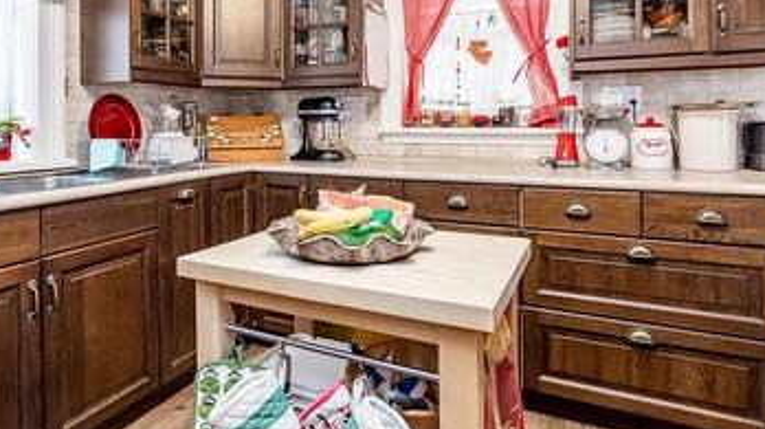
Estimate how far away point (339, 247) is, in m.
1.129
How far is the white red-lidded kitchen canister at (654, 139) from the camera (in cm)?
221.1
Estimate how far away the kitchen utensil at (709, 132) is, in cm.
209.4
